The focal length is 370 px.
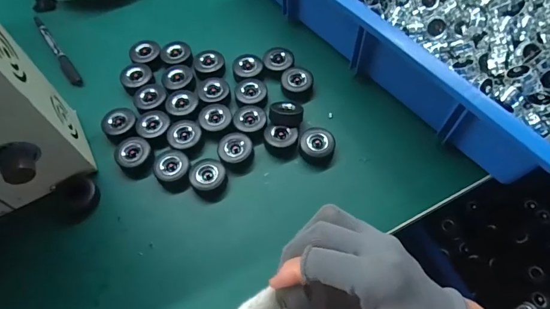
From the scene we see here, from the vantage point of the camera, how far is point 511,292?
571mm

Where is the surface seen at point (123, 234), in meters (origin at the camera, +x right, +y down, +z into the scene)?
(-0.150, 0.079, 0.368)

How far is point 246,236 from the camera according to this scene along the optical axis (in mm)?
366

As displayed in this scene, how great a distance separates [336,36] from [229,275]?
0.963ft

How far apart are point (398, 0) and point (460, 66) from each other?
11.4 centimetres

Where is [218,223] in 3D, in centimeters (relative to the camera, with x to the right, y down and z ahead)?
(-5.7, 6.9, 37.8)

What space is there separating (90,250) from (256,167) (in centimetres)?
17.9

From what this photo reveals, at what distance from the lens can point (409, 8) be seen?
419mm

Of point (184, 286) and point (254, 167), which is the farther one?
point (254, 167)

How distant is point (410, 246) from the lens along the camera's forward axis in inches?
19.84

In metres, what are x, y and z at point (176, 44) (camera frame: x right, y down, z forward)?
(-0.121, -0.135, 0.457)

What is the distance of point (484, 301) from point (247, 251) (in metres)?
0.418

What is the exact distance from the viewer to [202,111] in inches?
16.50

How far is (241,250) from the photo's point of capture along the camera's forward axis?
0.361 meters

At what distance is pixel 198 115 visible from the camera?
0.418 m

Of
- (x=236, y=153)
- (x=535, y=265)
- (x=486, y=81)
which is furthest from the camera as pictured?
(x=535, y=265)

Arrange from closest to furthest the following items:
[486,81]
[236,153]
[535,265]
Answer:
[486,81], [236,153], [535,265]

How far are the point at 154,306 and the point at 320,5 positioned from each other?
0.357 m

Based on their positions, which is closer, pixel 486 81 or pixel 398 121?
pixel 486 81

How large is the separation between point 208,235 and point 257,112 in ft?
0.458

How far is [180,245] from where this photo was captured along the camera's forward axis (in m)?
0.369

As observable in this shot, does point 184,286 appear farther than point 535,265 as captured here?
No

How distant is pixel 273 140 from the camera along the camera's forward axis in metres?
0.394
